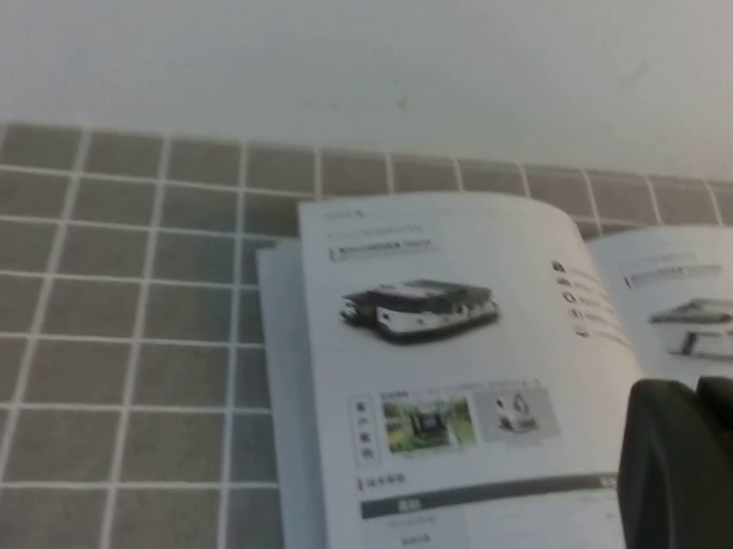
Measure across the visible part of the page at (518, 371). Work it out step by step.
Physical span: about 18.0 cm
Opposite edges: (313, 371), (639, 371)
Span in pixels = 639 - 313 = 326 px
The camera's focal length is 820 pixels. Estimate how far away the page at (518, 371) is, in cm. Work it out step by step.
Distance from the camera = focal length * physical span / span in pixels = 820 * 18.0 / 326 = 45.3 cm
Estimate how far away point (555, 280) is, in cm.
48.7
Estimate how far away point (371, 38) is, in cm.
47.1
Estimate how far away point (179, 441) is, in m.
0.399
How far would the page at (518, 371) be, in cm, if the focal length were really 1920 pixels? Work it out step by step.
Distance from the camera = focal length * physical span / span in pixels = 1920 * 18.0 / 326 = 106.0 cm
